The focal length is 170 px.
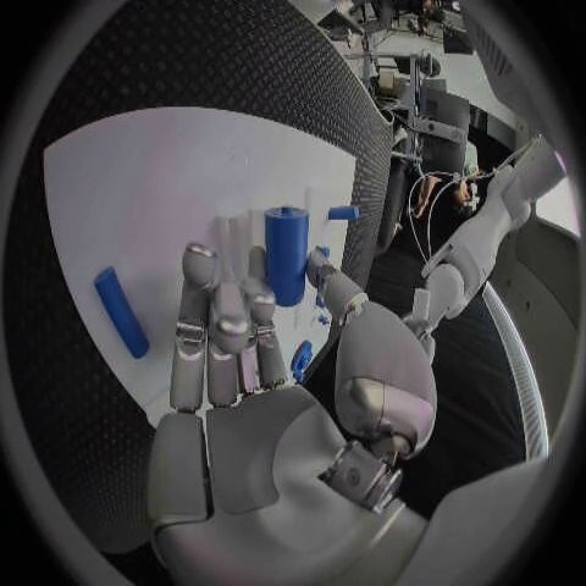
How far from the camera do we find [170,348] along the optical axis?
11.4 centimetres

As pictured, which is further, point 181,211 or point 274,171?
point 274,171

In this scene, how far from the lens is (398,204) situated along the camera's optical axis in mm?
1115

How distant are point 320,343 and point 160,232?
0.395 meters

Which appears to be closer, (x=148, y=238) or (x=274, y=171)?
(x=148, y=238)

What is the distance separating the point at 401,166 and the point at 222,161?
1.441 meters

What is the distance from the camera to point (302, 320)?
280mm

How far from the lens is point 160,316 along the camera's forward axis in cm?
10.1

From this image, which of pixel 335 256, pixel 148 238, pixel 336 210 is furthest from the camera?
pixel 335 256

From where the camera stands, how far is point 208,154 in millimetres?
92

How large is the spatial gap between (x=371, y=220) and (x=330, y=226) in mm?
308

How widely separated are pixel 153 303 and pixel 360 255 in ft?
1.654

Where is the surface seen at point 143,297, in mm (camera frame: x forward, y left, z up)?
(87, 103, -4)

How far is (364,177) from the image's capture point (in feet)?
1.068

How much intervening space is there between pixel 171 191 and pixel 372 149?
0.437 m

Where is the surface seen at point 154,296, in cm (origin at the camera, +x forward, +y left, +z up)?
(9.4, 9.7, -0.3)

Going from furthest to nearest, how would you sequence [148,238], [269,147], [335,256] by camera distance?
[335,256] > [269,147] > [148,238]

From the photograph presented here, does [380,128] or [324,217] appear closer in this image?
[324,217]

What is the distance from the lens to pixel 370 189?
38.3 centimetres

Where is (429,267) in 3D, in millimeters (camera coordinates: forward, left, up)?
(274, -296, 39)

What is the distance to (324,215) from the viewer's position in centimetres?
22.8

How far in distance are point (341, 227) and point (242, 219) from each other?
0.713ft

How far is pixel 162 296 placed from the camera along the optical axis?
0.325 ft
